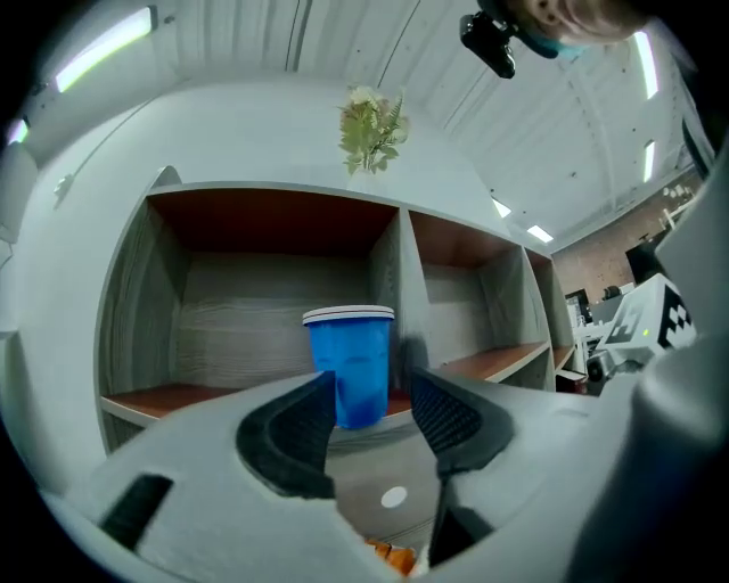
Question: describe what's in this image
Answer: A fisheye view of a gripper with black ridged fingers around a blue cup with a white rim, in front of a grey wooden shelf unit with reddish-brown surfaces and flowers above it.

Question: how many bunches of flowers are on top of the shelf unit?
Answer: Just one

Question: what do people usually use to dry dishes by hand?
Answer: A dish towel

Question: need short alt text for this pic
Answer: Robot-style gripper holding a blue cup in front of an open wooden shelf unit.

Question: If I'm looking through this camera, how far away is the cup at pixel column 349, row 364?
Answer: 11 centimetres

